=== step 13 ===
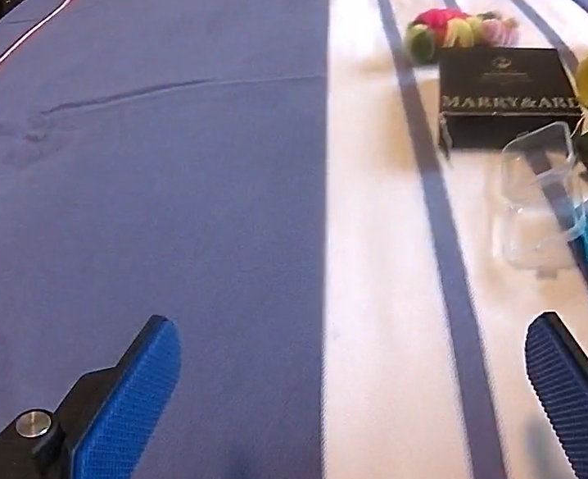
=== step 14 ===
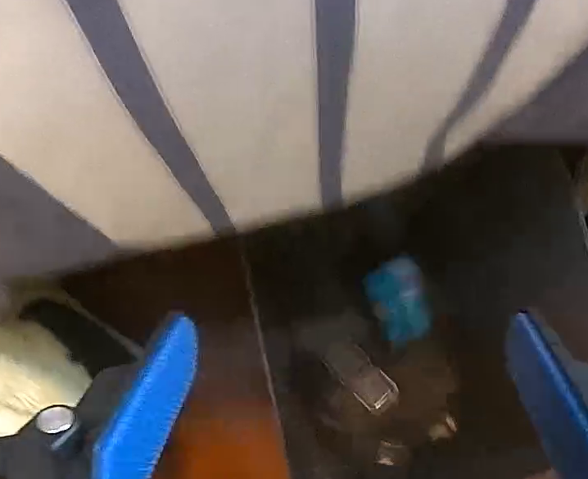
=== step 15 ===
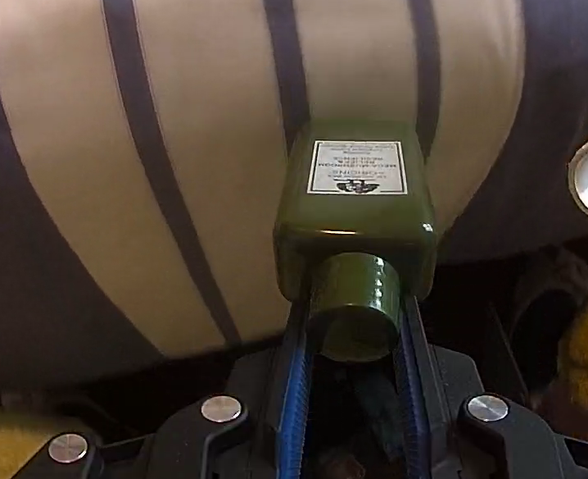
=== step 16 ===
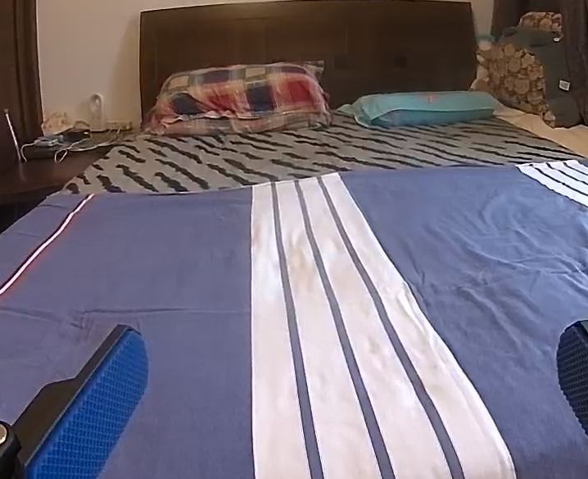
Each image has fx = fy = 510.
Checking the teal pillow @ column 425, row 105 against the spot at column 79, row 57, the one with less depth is the teal pillow @ column 425, row 105.
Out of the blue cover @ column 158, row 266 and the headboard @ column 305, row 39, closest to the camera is the blue cover.
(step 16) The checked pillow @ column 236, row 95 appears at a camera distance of 68.5 inches.
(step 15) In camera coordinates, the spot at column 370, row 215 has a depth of 4.7 inches.
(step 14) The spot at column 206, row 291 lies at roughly 19.1 inches from the camera.
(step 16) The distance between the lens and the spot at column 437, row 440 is 14.8 inches.
